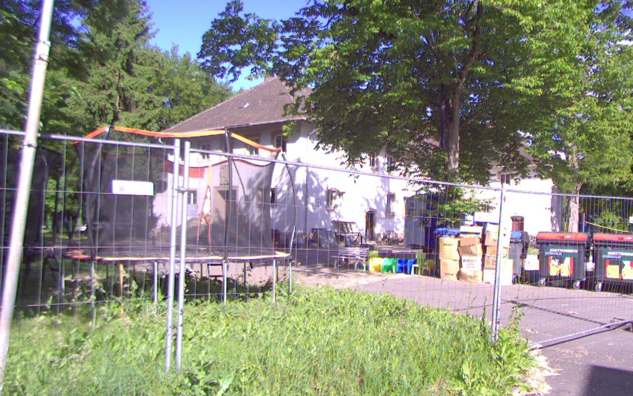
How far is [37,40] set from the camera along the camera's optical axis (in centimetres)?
303

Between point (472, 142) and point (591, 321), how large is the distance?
1292 centimetres

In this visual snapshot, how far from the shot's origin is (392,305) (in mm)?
7626

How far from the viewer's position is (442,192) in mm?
15822

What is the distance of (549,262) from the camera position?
12723 mm

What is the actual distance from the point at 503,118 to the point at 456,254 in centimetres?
503

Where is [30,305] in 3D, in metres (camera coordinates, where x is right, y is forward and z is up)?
(-4.10, 7.31, -1.49)

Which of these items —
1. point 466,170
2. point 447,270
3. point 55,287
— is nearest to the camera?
point 55,287

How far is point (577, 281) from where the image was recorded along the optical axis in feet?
42.4

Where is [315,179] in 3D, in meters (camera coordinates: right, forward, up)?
(0.02, 32.28, 1.14)

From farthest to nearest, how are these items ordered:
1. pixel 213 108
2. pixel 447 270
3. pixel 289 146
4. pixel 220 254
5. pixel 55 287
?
pixel 213 108 → pixel 289 146 → pixel 447 270 → pixel 55 287 → pixel 220 254

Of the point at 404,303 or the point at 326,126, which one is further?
the point at 326,126

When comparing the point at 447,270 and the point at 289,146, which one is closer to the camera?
the point at 447,270

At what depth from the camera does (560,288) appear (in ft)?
35.7

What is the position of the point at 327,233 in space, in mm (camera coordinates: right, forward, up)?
(718, 31780, -2213)

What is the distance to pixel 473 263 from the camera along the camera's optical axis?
44.4 feet

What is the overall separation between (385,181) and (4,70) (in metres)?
35.9

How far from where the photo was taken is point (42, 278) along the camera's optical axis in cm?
1014

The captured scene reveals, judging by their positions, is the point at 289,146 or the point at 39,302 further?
the point at 289,146

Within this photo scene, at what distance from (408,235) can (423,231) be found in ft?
2.72

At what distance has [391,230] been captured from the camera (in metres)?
40.0

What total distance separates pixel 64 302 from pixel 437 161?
465 inches

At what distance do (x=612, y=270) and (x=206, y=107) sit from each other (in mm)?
31528
